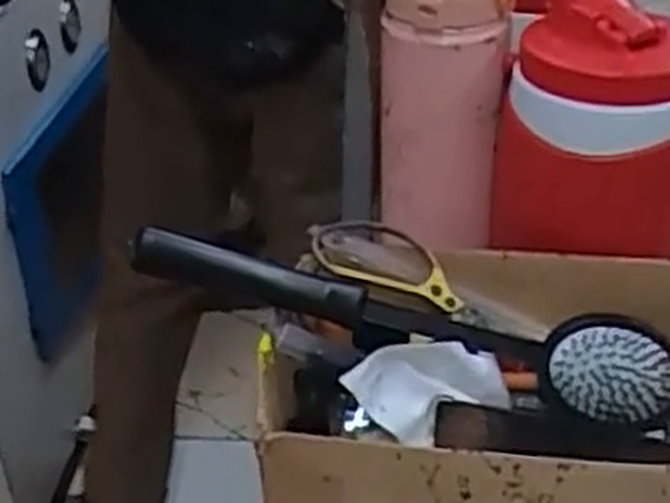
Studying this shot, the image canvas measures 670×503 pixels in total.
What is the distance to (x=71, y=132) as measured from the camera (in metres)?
1.698

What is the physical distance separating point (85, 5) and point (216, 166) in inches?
19.26

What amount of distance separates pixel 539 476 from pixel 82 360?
109.8 cm

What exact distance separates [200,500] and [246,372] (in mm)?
244

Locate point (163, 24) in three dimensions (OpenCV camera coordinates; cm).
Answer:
(-18.6, -24.5, 111.4)

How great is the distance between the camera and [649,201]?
2.366 ft

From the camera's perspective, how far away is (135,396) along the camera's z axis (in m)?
1.545

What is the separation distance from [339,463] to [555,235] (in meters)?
0.300

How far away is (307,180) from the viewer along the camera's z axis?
116.3 centimetres

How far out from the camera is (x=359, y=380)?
599mm

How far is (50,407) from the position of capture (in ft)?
4.977

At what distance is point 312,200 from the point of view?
1184 mm

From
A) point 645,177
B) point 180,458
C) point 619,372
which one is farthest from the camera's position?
point 180,458

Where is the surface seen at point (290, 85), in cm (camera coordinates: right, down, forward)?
(-4.6, -16.9, 105.1)

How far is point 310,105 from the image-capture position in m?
1.058

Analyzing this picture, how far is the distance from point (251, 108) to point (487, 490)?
2.138 feet

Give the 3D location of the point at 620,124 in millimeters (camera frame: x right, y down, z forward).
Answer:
(187, -83, 677)

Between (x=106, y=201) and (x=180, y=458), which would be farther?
(x=180, y=458)

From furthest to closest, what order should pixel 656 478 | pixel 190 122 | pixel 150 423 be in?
pixel 150 423 → pixel 190 122 → pixel 656 478

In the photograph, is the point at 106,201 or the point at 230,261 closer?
the point at 230,261

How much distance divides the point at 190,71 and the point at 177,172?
0.159 meters

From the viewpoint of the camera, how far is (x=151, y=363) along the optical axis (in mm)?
1517

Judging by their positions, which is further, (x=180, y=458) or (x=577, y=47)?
(x=180, y=458)
